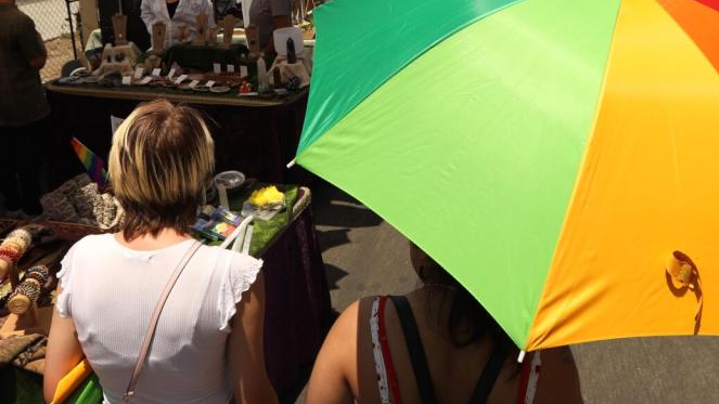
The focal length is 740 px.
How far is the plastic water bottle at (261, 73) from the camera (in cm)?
578.5
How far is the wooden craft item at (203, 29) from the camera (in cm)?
644.1
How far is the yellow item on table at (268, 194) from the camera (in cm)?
354.7
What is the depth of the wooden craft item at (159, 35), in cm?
635.5
